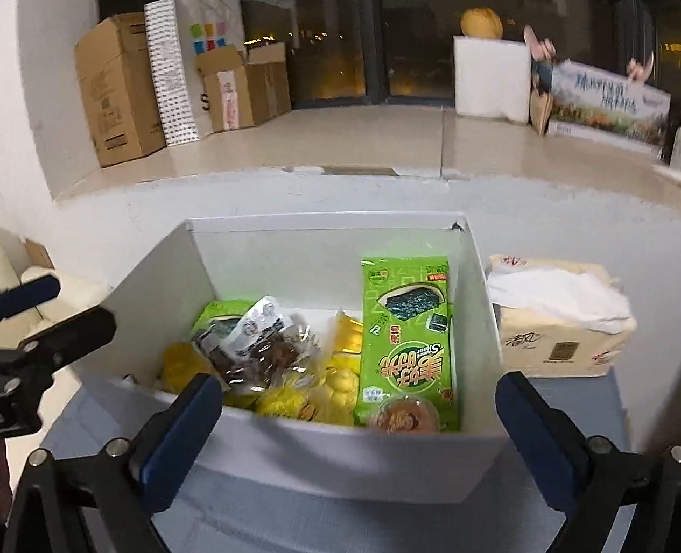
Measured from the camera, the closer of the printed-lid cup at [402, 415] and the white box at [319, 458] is the white box.
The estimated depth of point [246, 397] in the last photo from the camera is 0.256m.
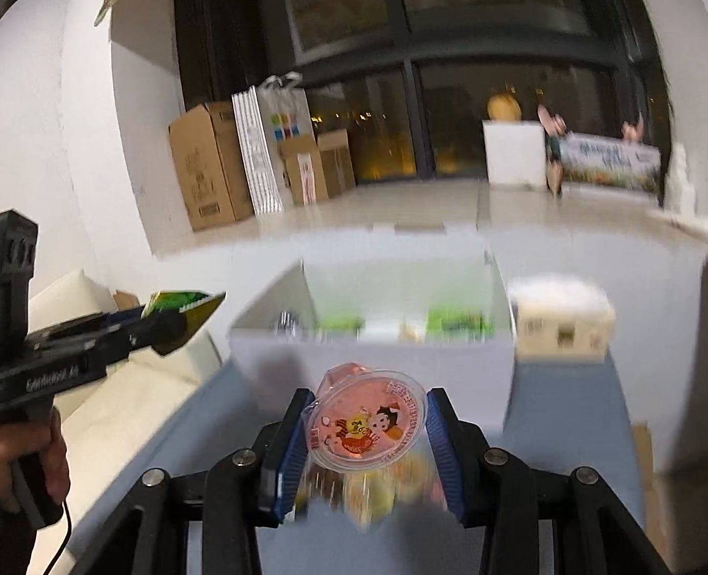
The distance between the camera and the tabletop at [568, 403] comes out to 0.274m.
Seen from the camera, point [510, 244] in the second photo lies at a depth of 0.461m.
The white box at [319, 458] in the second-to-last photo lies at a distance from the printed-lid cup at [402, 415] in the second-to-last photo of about 0.083m.
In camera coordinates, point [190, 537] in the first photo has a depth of 0.173m.
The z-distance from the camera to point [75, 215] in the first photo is 0.595m.
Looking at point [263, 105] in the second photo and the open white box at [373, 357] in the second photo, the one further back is point [263, 105] in the second photo.
